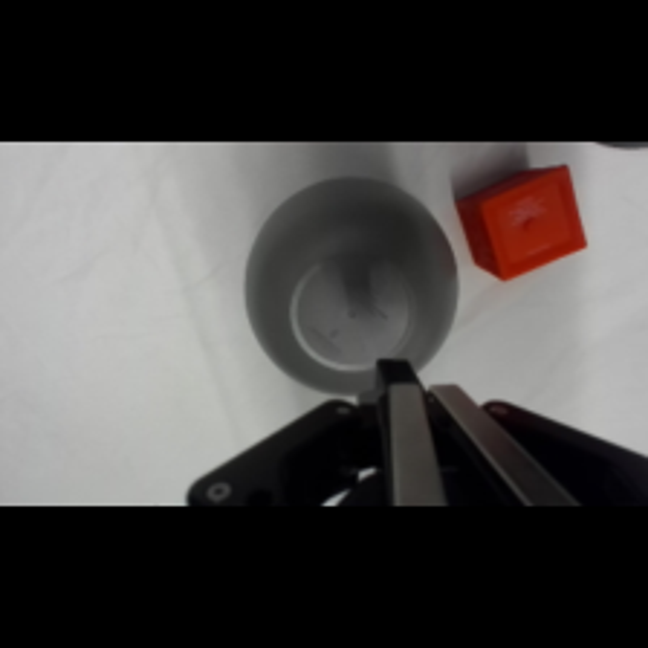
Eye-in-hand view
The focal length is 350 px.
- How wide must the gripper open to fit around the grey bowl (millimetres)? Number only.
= 144
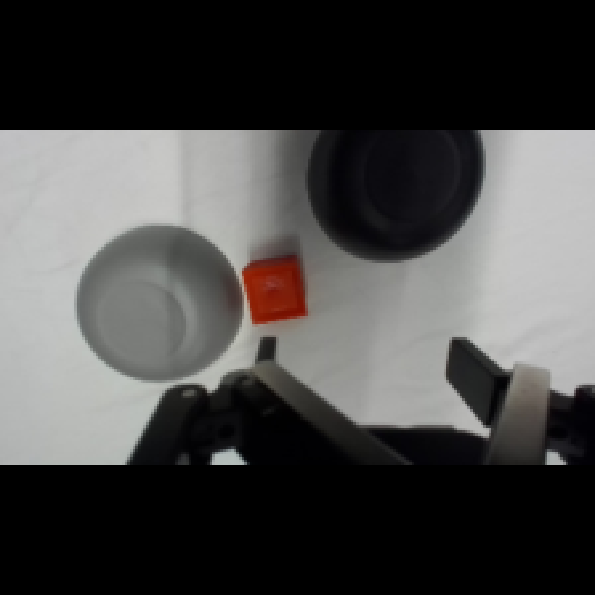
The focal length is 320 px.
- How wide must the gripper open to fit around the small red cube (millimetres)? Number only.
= 53
